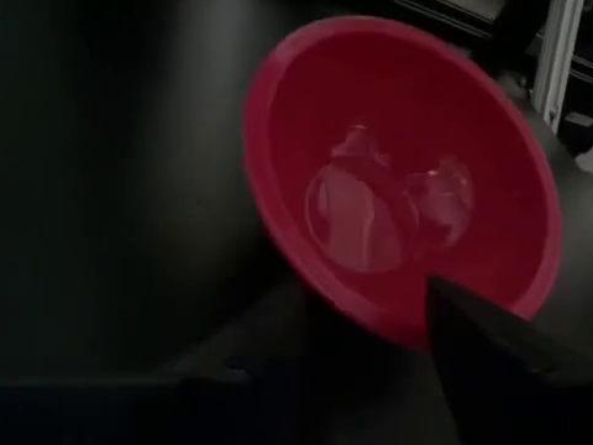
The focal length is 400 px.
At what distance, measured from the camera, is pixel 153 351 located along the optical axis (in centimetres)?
11.0

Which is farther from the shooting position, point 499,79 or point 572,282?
point 499,79

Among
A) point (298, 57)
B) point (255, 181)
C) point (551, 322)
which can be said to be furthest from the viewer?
point (551, 322)

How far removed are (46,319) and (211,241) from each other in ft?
0.165

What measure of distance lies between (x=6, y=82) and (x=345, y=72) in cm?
12.3

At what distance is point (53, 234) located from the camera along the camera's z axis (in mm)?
123

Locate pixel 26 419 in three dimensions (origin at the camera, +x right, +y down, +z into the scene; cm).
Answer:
(-2.3, 1.7, 3.6)

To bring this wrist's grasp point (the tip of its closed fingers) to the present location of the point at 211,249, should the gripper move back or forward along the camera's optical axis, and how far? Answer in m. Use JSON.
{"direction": "forward", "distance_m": 0.029}

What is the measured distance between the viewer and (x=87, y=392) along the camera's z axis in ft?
0.117

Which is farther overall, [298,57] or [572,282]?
[572,282]

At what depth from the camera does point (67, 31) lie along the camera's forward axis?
186 mm

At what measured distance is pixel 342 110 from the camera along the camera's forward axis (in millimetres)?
165

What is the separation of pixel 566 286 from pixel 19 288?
22.3 cm

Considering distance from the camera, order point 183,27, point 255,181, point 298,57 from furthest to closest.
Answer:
point 183,27 > point 298,57 > point 255,181

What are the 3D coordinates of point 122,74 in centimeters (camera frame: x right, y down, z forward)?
(-7.3, -6.3, 17.9)

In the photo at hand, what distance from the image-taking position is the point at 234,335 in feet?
0.237

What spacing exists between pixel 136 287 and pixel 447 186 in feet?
0.417

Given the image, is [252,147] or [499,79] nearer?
[252,147]

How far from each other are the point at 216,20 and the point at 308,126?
0.123 m

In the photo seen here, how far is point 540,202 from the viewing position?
0.144 m

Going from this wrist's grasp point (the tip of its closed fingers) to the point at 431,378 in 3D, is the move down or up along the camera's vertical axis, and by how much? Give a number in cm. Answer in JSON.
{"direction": "down", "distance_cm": 3.5}

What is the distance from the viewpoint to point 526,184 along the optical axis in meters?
0.150

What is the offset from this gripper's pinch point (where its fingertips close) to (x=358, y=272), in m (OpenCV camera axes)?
(0.002, -0.001, 0.044)

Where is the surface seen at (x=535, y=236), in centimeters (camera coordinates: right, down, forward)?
(8.8, 0.5, 13.8)

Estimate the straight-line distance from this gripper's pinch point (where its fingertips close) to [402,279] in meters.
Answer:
0.048

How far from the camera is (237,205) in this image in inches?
5.98

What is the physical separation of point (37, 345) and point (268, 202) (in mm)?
66
